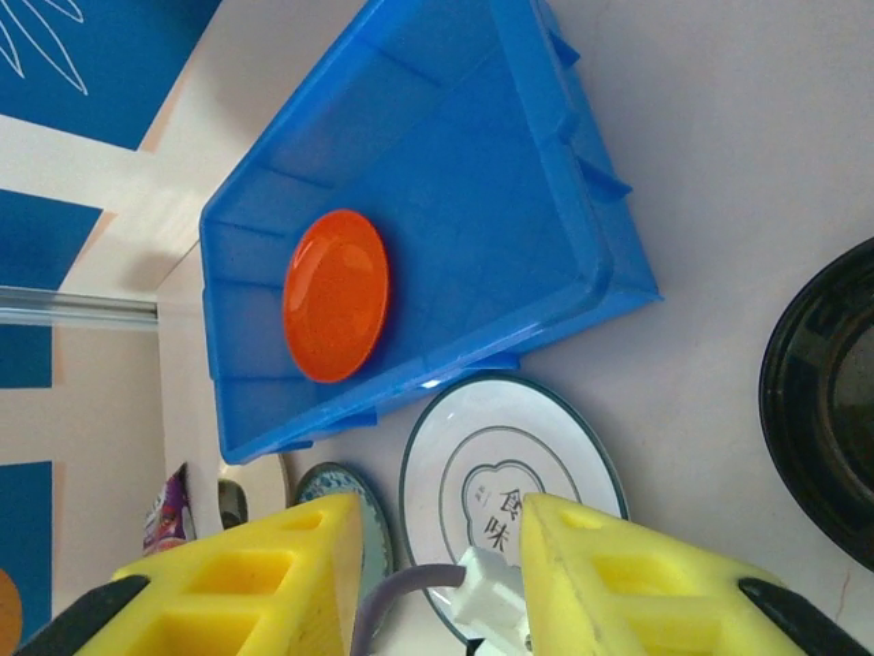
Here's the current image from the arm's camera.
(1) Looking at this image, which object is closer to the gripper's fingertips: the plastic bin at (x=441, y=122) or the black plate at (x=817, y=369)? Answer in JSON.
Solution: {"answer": "black plate"}
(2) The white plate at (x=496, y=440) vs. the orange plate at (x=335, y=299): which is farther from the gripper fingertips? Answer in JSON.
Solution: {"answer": "orange plate"}
